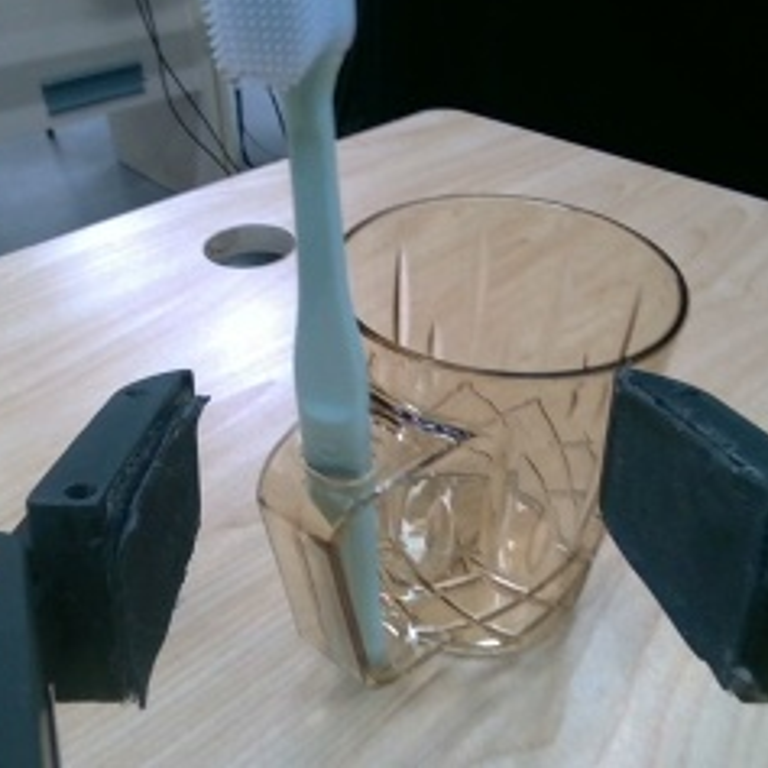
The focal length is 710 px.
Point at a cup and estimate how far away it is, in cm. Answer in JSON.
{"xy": [516, 296], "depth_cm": 19.2}
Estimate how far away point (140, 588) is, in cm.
7.6
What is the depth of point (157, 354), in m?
0.307
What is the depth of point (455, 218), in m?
0.184
